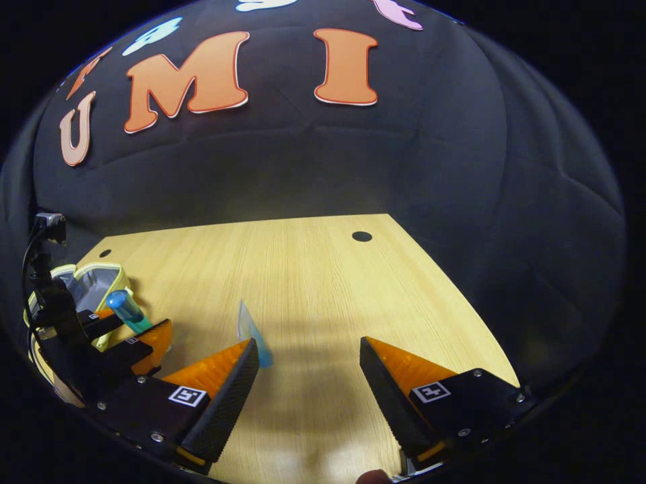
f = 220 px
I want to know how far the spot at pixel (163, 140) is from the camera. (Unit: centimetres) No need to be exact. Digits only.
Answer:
38
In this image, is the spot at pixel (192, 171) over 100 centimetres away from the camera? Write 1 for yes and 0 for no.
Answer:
0
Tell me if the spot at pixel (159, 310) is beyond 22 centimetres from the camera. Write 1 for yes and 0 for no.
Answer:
1
